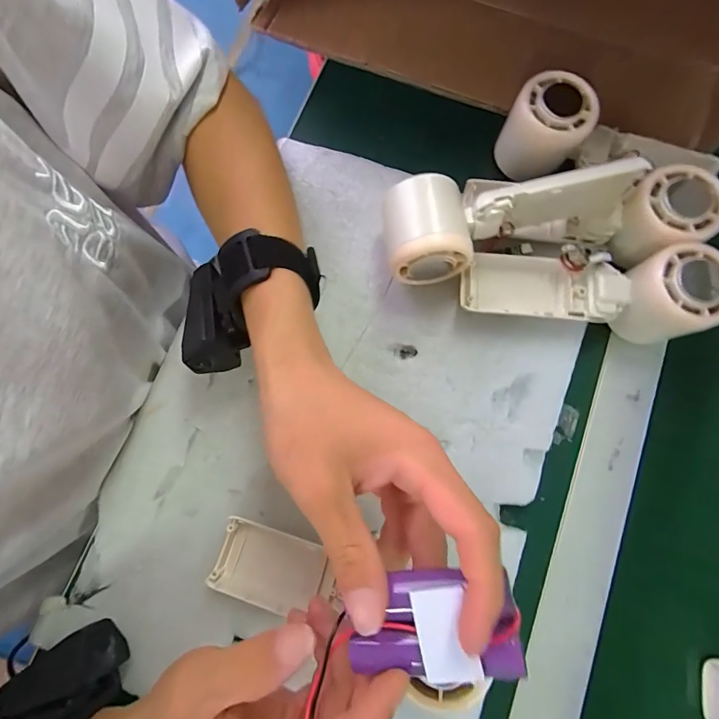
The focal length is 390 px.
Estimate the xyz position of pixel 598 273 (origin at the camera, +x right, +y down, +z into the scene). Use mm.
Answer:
(166, -60, 270)

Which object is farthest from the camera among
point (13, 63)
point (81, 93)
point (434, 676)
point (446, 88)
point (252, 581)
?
point (446, 88)

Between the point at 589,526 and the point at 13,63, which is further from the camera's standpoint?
the point at 589,526

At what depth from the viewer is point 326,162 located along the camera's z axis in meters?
0.320

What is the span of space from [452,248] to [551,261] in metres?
0.085

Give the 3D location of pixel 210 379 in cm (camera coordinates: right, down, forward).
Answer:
(-10.8, 1.4, 27.9)

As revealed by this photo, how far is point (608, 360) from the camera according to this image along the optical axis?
0.954 ft

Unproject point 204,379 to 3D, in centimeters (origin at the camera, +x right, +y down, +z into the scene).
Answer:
(-11.2, 1.5, 27.9)

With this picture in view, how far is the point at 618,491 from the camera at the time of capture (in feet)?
0.891

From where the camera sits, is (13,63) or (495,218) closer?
(13,63)

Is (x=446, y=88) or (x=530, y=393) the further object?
(x=446, y=88)

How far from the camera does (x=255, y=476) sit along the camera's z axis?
0.879 feet

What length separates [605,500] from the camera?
0.892 feet

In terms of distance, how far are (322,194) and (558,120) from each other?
175 millimetres

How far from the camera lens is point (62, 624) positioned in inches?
9.92

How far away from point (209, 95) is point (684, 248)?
1.024 ft

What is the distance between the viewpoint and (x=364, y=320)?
11.42 inches

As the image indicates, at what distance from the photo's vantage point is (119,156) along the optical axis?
0.219 metres

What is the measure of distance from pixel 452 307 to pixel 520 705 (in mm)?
279

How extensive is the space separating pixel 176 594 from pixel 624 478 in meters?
0.315

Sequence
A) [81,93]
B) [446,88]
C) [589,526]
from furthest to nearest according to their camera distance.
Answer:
[446,88] → [589,526] → [81,93]

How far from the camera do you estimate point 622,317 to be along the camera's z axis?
0.274 m

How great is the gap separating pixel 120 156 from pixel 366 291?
0.171 metres
